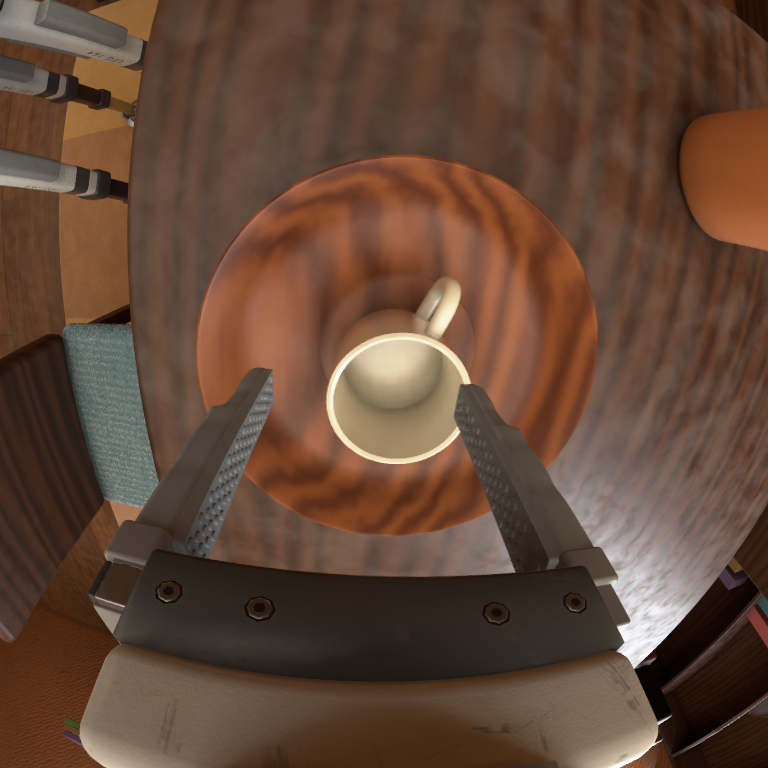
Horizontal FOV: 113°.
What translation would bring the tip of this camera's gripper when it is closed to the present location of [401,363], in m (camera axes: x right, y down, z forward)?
(0.021, -0.020, 0.132)

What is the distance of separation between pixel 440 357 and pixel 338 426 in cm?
10.4

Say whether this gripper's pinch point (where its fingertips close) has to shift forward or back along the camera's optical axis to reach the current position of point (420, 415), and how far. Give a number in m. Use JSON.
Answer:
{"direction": "forward", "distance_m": 0.127}

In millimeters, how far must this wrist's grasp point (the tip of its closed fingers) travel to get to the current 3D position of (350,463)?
173

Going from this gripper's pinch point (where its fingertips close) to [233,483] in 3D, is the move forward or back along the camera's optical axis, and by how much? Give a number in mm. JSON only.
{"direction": "back", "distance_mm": 61}

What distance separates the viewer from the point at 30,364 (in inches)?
19.47

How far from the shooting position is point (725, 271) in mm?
286

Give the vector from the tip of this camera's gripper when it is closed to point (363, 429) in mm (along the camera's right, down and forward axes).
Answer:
(-7, 28, 105)

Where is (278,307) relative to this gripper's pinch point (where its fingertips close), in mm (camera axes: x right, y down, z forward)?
(-69, -60, 104)

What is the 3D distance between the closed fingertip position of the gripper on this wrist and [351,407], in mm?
118

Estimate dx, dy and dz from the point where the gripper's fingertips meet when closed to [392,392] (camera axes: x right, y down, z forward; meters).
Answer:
(0.015, 0.003, 0.142)

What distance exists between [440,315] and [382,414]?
0.109m

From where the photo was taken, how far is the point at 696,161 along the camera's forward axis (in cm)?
21.7

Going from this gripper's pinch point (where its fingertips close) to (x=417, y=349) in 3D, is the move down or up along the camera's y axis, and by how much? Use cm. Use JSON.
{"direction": "up", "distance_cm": 3.1}

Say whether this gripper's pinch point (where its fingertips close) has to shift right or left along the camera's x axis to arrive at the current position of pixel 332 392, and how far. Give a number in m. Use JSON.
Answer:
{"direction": "left", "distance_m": 0.023}

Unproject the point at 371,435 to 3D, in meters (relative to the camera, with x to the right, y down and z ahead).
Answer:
(-0.009, 0.036, 0.272)

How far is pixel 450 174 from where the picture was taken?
20.5cm

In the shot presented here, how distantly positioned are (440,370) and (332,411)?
4.15 inches

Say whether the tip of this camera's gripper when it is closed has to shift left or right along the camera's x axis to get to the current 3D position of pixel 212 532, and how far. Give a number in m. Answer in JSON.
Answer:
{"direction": "left", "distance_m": 0.037}

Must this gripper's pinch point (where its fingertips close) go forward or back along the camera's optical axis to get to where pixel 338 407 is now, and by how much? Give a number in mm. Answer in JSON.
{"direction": "forward", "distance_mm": 86}
